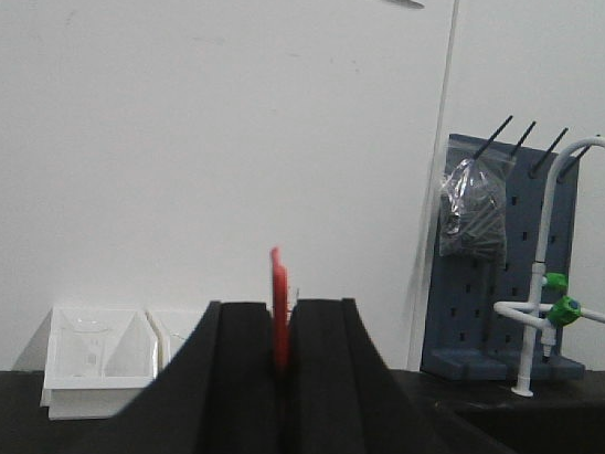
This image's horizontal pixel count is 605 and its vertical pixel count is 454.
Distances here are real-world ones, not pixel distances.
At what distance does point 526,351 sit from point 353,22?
0.789 meters

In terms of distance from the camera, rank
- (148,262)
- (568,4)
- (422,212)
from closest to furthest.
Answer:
(148,262)
(422,212)
(568,4)

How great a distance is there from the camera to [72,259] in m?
0.953

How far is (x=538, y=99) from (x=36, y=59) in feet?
3.698

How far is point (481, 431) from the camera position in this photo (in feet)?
3.513

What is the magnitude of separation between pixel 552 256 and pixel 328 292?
605mm

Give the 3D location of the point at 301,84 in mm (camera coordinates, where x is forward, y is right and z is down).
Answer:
(1102, -2, -291)

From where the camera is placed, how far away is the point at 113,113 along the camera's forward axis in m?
0.956

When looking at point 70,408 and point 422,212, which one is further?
point 422,212

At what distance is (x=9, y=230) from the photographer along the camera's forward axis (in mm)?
907

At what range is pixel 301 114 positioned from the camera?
1108mm

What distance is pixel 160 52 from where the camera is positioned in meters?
0.979

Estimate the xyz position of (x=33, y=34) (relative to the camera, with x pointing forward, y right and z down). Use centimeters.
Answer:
(89.1, -45.1, -32.3)

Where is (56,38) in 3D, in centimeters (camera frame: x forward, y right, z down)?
(90.6, -41.9, -32.2)

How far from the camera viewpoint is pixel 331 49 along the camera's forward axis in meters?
1.122

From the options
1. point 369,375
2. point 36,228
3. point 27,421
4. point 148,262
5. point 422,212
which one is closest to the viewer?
point 369,375

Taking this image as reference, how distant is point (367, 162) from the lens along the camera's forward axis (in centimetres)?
118.2

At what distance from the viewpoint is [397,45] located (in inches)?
46.72

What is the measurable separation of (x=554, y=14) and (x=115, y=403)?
4.302ft

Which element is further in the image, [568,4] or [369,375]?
[568,4]

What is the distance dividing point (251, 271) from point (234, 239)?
0.075 meters

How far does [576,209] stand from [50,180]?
1244mm

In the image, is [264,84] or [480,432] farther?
[264,84]
